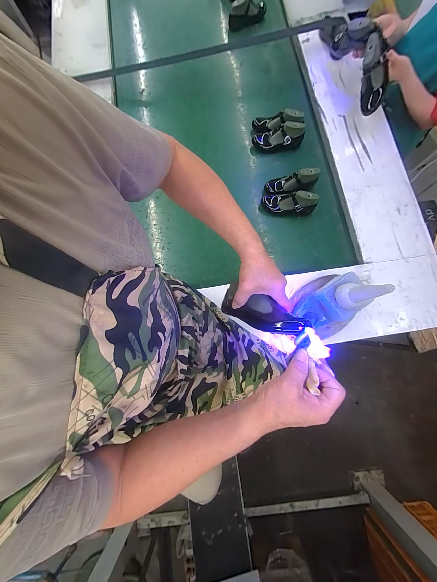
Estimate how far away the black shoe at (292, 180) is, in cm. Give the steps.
Opposite edges: (264, 185), (318, 178)
Real size across the view ≈ 20.7 cm
Size in the image = √((318 − 264)² + (185 − 178)²) = 54 px
Focal length ≈ 200 px
Depth = focal length × real size ÷ size in the image = 200 × 20.7 ÷ 54 = 76.7 cm
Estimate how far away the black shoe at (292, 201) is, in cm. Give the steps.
Opposite edges: (260, 202), (318, 203)
Real size across the view ≈ 21.4 cm
Size in the image = √((318 − 260)² + (203 − 202)²) = 58 px
Depth = focal length × real size ÷ size in the image = 200 × 21.4 ÷ 58 = 73.8 cm
